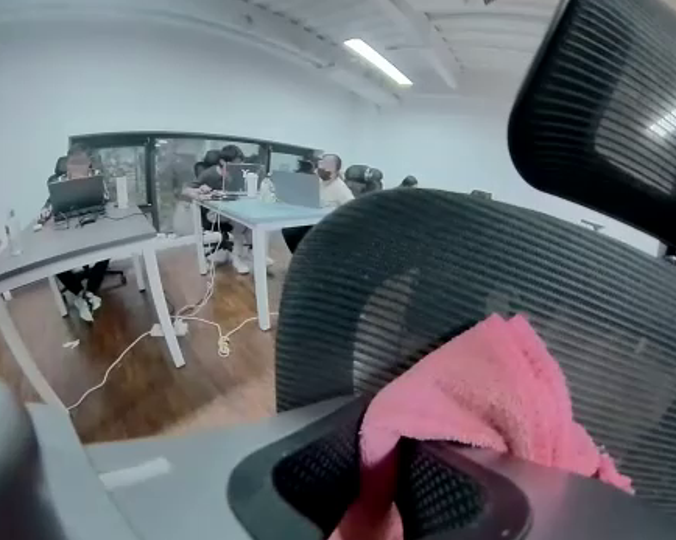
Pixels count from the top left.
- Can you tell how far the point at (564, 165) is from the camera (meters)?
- about 0.08 m
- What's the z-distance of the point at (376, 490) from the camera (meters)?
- about 0.08 m
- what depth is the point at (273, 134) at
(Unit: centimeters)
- about 322 cm
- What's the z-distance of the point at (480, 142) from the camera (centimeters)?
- about 278 cm
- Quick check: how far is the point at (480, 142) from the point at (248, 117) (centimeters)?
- about 323 cm
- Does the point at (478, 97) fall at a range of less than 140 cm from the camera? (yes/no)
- no
